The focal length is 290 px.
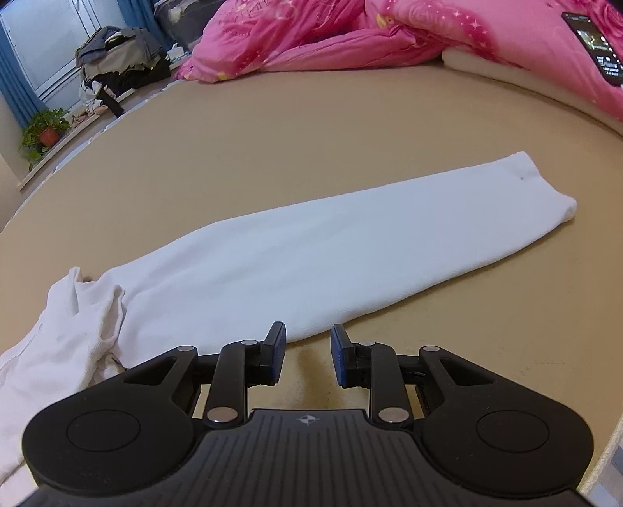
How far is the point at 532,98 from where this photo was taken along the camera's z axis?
33.4 centimetres

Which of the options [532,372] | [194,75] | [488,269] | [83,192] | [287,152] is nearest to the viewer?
[532,372]

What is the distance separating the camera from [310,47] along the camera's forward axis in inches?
21.31

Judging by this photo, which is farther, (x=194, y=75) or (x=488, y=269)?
(x=194, y=75)

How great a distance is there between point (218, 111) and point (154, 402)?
2.016 ft

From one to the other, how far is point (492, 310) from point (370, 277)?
3.65 inches

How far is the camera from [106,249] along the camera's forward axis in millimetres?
337

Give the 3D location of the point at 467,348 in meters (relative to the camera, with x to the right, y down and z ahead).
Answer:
(0.103, 0.055, 0.161)

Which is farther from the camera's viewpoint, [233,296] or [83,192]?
[83,192]

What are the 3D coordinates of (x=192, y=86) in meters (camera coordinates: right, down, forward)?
(-0.393, -0.610, 0.824)

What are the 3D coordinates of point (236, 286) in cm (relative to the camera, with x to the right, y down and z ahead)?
(-5.5, 1.8, 22.6)

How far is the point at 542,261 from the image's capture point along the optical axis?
6.95 inches

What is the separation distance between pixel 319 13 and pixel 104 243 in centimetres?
68.1

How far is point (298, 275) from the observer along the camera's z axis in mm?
221

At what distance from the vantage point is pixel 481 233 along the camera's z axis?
0.203m

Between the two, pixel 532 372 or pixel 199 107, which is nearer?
pixel 532 372

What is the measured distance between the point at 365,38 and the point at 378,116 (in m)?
0.283

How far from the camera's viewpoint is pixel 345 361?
101 mm

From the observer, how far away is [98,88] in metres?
1.159

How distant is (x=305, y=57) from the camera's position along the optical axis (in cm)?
55.9

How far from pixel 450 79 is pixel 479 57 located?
9.9cm

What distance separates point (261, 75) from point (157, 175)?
1.423 feet

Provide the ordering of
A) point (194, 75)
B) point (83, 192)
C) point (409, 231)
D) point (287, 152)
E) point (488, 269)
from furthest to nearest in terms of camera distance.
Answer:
1. point (194, 75)
2. point (83, 192)
3. point (287, 152)
4. point (409, 231)
5. point (488, 269)
